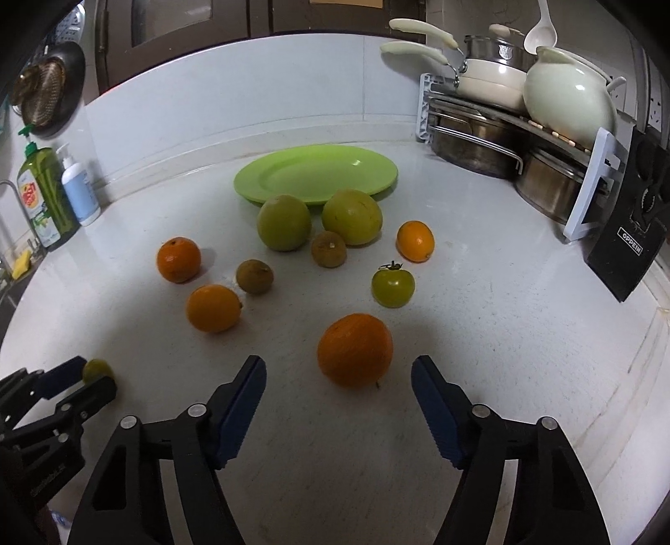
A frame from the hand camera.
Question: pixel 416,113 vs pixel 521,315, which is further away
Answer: pixel 416,113

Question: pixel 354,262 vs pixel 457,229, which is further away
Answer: pixel 457,229

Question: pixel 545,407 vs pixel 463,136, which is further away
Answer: pixel 463,136

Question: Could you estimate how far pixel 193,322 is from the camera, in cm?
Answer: approx. 15.1 cm

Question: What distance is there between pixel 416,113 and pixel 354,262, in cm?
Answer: approx. 48.3 cm

